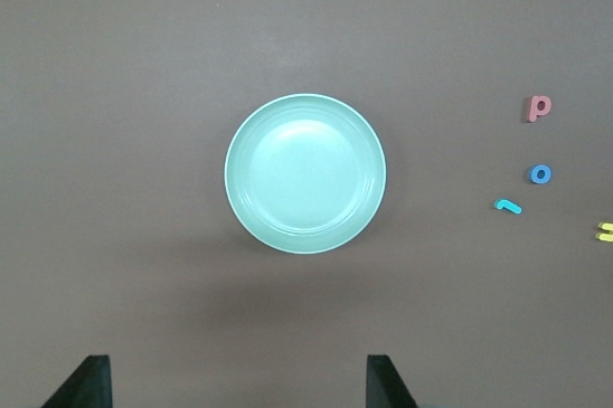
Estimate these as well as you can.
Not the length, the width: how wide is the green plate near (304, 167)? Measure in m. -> Just about 0.196 m.
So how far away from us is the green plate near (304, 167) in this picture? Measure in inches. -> Somewhere near 21.6 in.
